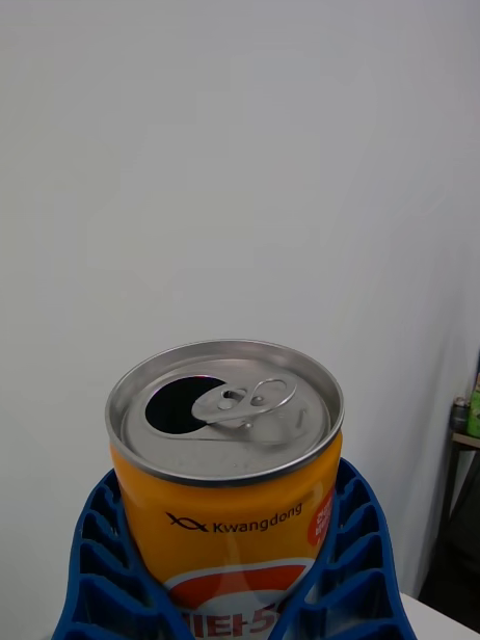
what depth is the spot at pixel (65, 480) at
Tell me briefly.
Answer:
Seen from the camera, the spot at pixel (65, 480) lies at a depth of 300 mm.
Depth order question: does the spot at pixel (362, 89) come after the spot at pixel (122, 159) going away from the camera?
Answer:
Yes.
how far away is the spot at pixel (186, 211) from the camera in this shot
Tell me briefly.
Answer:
Along the camera's viewing axis, the spot at pixel (186, 211) is 339 mm out.
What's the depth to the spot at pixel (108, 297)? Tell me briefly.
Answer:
The spot at pixel (108, 297) appears at a camera distance of 302 mm.
